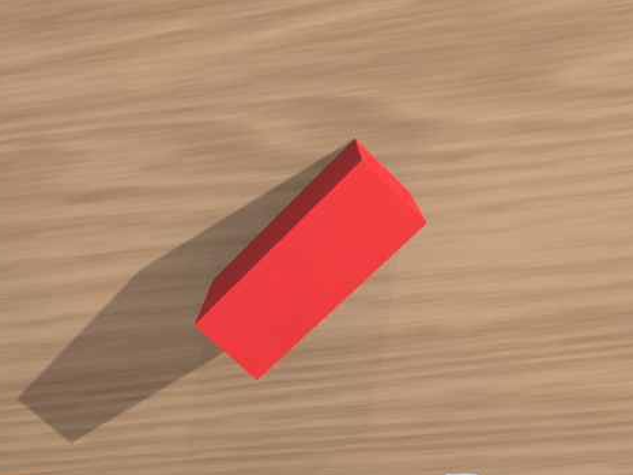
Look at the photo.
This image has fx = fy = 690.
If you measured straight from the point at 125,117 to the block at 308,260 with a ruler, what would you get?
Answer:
about 90 millimetres
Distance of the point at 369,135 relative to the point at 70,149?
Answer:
about 111 millimetres
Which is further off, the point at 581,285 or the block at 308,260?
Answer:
the point at 581,285
